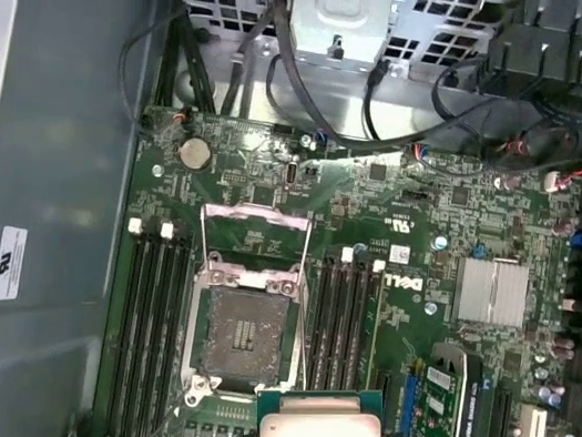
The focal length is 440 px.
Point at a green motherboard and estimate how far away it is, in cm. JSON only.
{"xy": [424, 300], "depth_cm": 29.6}
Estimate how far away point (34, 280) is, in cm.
19.9
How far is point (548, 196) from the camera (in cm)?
30.1
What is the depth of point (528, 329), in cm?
29.6
